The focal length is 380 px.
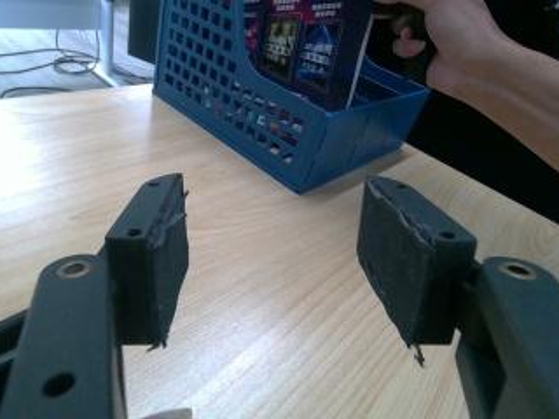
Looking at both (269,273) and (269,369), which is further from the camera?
(269,273)

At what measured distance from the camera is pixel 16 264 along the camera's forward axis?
22.8cm

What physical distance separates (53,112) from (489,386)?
1.440 ft

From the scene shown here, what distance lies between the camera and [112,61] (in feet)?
6.758

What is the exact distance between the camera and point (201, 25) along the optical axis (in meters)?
0.403

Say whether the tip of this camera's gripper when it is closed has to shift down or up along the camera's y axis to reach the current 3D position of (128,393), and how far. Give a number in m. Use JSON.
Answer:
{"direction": "down", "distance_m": 0.093}

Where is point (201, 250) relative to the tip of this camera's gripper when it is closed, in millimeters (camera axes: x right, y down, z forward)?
(-61, 29, 174)

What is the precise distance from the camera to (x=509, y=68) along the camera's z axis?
0.304 metres

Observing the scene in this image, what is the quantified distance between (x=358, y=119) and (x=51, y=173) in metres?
0.294

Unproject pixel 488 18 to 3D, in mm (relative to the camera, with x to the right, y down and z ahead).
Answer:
(166, -153, 315)

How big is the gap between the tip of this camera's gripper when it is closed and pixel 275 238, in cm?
21.2

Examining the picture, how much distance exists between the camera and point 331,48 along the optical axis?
1.268ft

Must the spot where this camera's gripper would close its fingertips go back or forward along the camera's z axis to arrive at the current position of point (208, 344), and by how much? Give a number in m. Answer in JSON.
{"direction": "forward", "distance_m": 0.113}

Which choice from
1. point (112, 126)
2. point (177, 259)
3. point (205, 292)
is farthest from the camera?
point (112, 126)

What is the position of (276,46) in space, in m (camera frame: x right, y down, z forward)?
(-0.004, -0.172, 0.399)

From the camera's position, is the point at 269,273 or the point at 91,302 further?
the point at 269,273

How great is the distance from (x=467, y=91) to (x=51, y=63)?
6.939ft

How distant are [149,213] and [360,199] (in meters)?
0.352

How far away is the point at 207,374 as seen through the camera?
21.0 cm

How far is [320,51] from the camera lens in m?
0.391

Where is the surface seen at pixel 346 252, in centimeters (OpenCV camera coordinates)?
(5.7, 3.7, 33.5)

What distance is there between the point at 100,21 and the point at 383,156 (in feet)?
5.649

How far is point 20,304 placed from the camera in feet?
0.681

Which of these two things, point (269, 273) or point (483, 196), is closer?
point (269, 273)

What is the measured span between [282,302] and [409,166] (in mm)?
328

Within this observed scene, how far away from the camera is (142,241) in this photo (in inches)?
2.89

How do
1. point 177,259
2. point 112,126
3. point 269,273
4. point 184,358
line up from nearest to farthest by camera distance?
point 177,259
point 184,358
point 269,273
point 112,126
